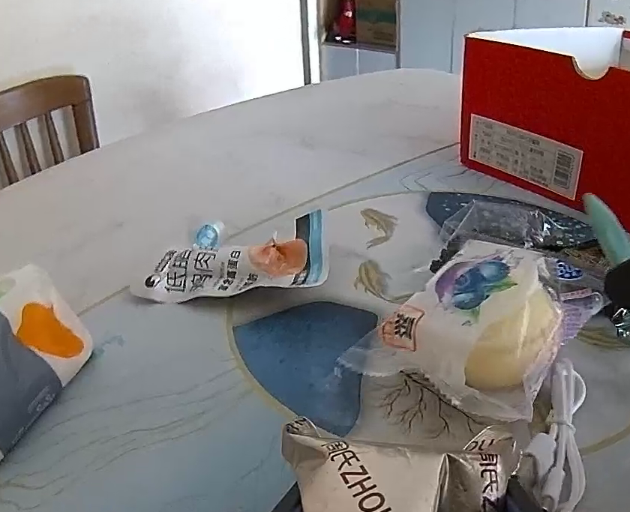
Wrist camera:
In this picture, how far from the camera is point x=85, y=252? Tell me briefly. 37.1cm, roughly.
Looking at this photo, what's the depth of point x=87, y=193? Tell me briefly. Depth: 46.8cm.
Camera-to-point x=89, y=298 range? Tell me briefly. Approximately 32.0cm.
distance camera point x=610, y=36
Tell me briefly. Approximately 51.0cm.
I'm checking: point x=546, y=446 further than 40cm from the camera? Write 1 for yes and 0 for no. 0
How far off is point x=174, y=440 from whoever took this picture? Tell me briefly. The camera is 21.7cm from point x=174, y=440.
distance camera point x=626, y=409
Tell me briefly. About 20.5cm from the camera.
